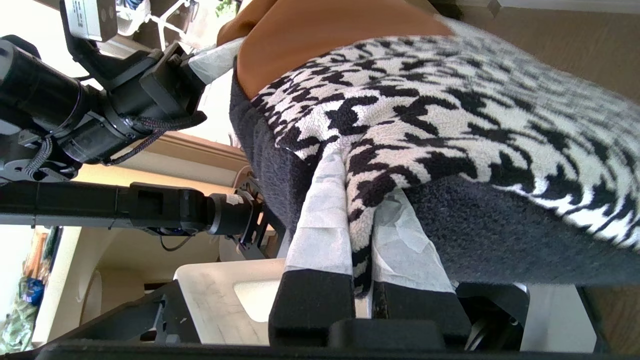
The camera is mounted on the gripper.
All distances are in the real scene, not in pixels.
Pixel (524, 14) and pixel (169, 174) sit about 157 centimeters from each other.
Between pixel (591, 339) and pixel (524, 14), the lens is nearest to pixel (591, 339).
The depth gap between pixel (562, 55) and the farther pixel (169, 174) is 83 centimeters.
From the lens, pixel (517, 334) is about 56 centimeters away.
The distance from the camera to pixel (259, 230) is 77 centimeters.
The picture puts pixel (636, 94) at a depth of 67 centimeters.
